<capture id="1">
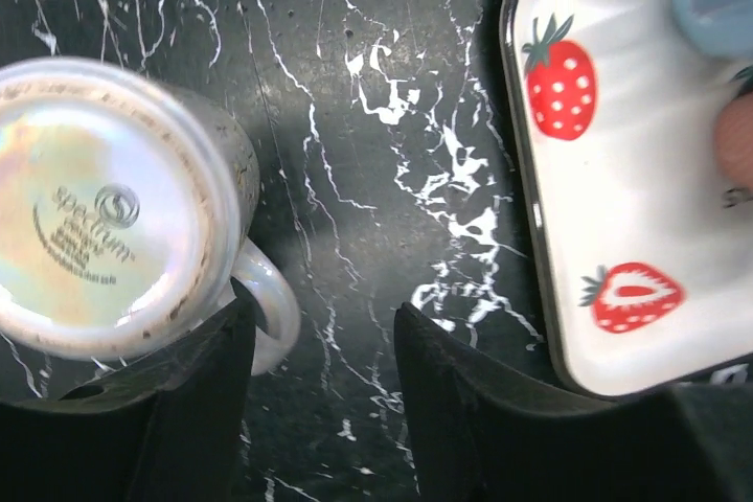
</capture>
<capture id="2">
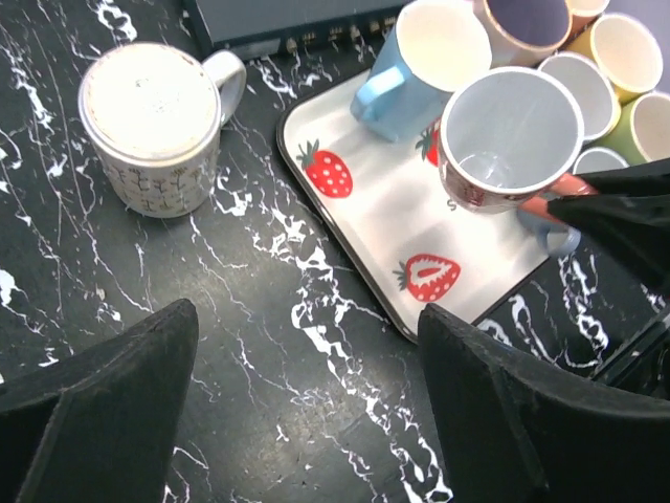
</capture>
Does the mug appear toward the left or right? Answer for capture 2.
Left.
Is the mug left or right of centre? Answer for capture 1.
Left.
